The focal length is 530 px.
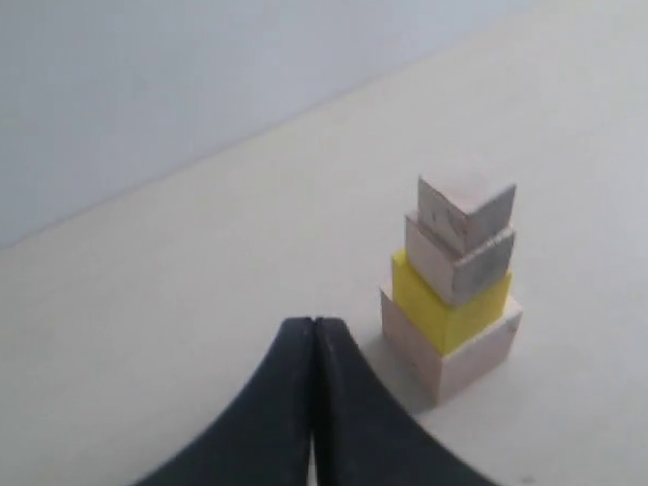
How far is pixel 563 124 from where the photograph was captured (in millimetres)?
649

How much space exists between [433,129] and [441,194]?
38.4 centimetres

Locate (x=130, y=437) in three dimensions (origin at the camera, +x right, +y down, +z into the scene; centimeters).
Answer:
(-16.7, 16.8, 47.3)

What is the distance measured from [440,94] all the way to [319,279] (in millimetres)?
321

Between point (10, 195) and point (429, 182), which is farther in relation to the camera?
point (10, 195)

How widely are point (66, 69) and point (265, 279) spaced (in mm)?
283

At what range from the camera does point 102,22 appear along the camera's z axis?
0.495m

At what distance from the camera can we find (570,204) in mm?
576

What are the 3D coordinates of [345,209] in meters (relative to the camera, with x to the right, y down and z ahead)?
(0.025, -0.038, 0.602)

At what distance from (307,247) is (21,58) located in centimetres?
32.7

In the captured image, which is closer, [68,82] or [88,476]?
[88,476]

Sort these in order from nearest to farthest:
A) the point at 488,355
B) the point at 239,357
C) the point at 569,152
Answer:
1. the point at 488,355
2. the point at 239,357
3. the point at 569,152

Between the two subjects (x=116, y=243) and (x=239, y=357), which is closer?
(x=239, y=357)

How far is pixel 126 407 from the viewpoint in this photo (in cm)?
48.9

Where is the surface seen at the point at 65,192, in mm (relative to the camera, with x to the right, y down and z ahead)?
(-296, -58, 608)

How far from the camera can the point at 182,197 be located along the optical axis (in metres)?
0.638

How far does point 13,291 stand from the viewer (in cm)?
58.0

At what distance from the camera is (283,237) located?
588mm

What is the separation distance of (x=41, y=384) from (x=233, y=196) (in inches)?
10.79

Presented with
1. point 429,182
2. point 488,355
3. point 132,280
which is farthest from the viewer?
point 132,280

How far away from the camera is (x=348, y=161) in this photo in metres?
0.648

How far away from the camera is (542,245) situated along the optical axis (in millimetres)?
549

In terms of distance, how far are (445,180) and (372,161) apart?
33.8 centimetres
